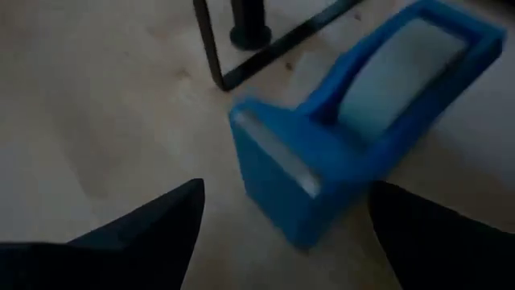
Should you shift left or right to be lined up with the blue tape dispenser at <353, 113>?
Right, no doubt.
